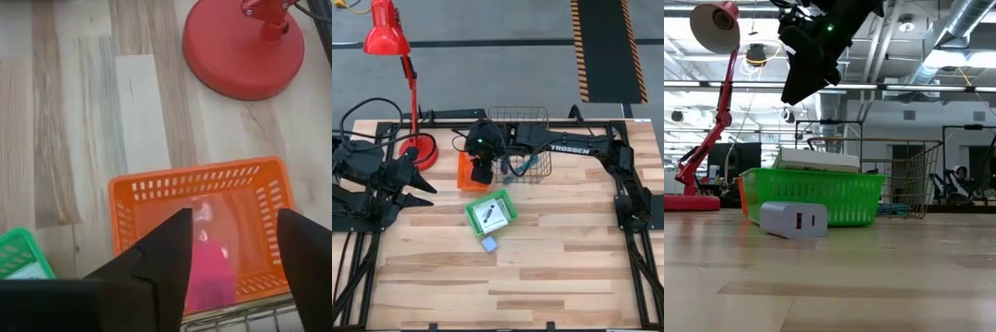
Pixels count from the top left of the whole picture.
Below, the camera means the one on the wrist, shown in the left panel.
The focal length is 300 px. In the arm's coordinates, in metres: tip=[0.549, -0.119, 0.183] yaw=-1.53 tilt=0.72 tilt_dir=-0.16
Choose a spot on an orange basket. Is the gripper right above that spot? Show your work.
Orange basket: pixel (187, 184)
Where the gripper would land: (184, 253)
Offset right in the picture ≈ -0.003 m
Offset up in the picture ≈ 0.059 m
Picture right, in the arm's axes = (cos(yaw), sin(yaw)) = (cos(-1.53), sin(-1.53)) = (0.041, -0.999)
Picture up, in the arm's axes = (-sin(yaw), cos(yaw)) = (0.999, 0.041)
Move = offset right * picture right + offset up * picture up = -0.003 * (0.041, -0.999) + 0.059 * (0.999, 0.041) = (0.059, 0.005) m
Goal = tip + move = (0.549, -0.119) + (0.059, 0.005) = (0.608, -0.114) m
Distance to move = sqrt(0.059^2 + 0.005^2) = 0.059 m
Lined up (within 0.02 m)? 0.059 >= 0.02, so no
